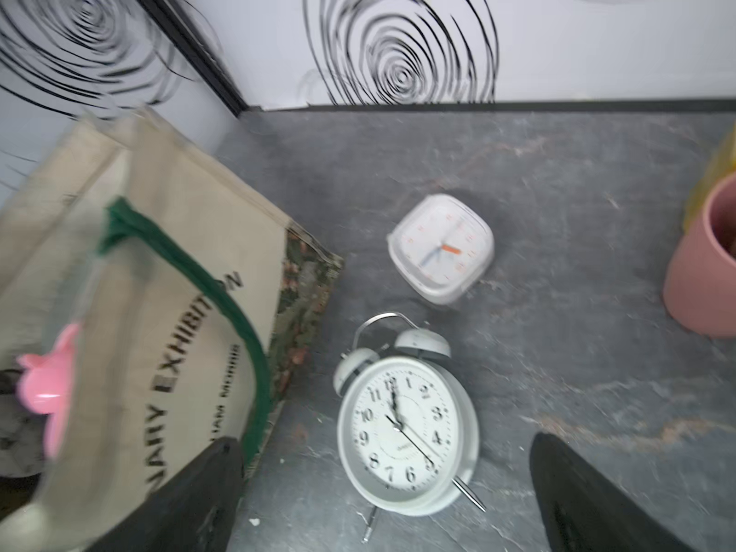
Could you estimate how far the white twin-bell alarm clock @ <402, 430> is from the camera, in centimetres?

24.5cm, roughly.

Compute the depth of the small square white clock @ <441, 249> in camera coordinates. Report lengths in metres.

It's about 0.307m away.

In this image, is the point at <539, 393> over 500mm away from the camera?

no

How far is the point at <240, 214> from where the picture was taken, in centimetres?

It's roughly 28.0cm from the lens.

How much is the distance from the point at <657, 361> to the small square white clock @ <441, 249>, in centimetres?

Close to 19.2cm.

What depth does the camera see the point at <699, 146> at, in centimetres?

I'd estimate 27.7cm.

